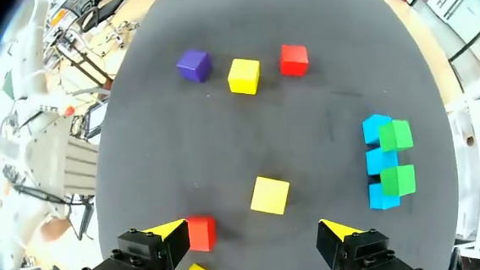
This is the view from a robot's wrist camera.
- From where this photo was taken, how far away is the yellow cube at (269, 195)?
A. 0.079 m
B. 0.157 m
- B
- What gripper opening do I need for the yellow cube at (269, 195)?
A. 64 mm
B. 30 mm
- B
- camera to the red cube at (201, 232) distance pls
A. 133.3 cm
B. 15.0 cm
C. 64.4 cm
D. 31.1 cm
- B
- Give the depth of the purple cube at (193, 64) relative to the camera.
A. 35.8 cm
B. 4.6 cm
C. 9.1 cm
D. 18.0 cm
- D
